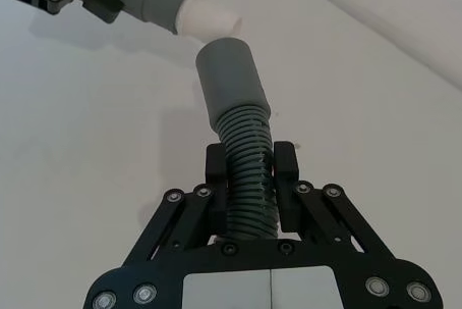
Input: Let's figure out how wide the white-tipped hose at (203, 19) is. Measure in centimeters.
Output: Approximately 1.8cm.
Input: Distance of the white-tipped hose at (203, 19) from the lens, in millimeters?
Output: Approximately 183mm.
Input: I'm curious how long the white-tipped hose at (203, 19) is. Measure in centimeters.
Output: Approximately 2.5cm.
